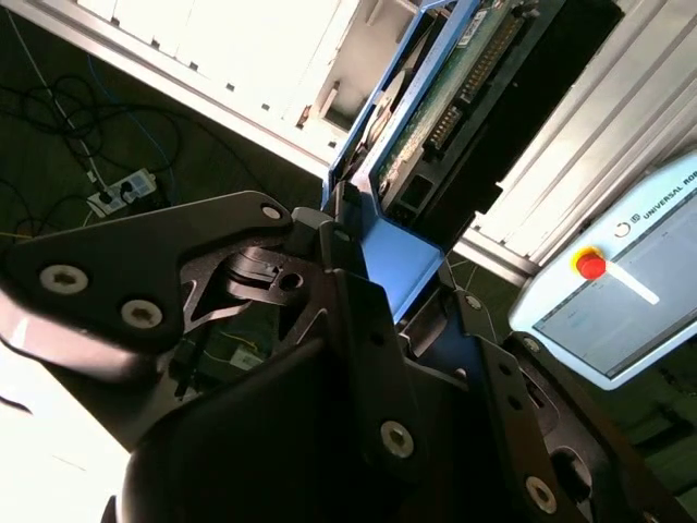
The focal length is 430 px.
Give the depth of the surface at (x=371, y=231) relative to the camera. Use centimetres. Around 12.6 centimeters.
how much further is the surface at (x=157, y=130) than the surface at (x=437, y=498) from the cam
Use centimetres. Around 122.6 centimeters.
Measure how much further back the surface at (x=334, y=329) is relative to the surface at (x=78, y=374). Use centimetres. Around 2.0 centimeters.
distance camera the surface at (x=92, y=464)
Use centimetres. Around 6.4 centimeters.
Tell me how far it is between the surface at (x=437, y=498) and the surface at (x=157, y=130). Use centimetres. Around 142.5 centimeters.
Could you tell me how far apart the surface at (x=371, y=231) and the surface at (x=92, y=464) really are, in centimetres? Around 8.6 centimeters.
